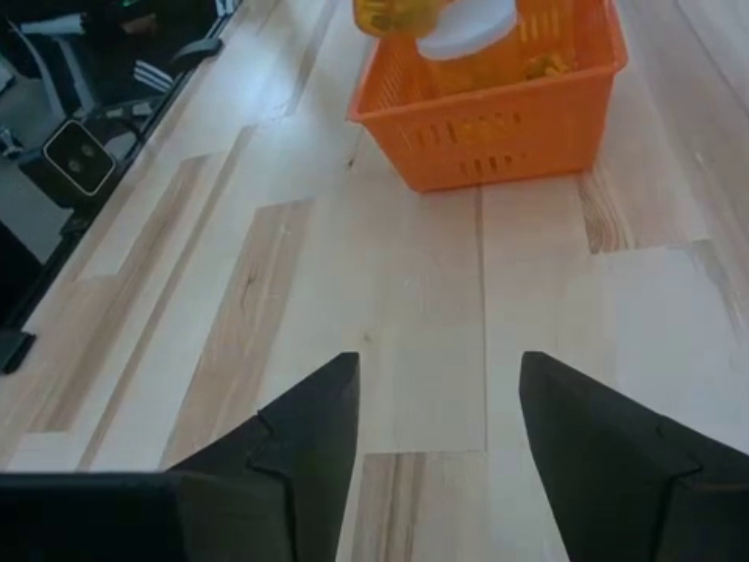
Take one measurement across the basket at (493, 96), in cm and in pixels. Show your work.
Real size ~ 11.2 cm
Opposite edges: (348, 112), (612, 78)
Size in the image = sqrt((612 - 348)**2 + (112 - 78)**2) = 266 px
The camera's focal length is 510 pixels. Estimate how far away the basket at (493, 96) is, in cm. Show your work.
Distance = focal length * real size / size in the image = 510 * 11.2 / 266 = 21.5 cm
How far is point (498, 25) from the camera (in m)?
0.213
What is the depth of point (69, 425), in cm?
23.8
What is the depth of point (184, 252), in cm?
29.9
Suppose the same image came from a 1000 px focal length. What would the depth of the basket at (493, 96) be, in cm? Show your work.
Distance = focal length * real size / size in the image = 1000 * 11.2 / 266 = 42.1 cm
